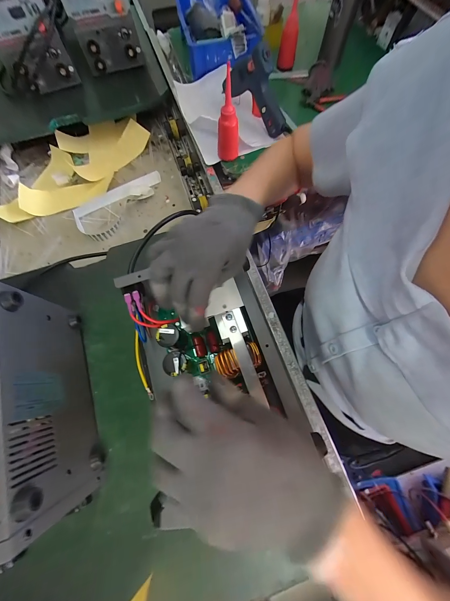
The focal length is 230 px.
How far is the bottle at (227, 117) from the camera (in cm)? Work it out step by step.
Edge pixels: (228, 61), (227, 161)
Physical size: about 20.8 cm
Size in pixels = sqrt((228 - 227)^2 + (161 - 61)^2) = 100 px
Distance = focal length * physical size / size in pixels = 230 * 20.8 / 100 = 47.8 cm
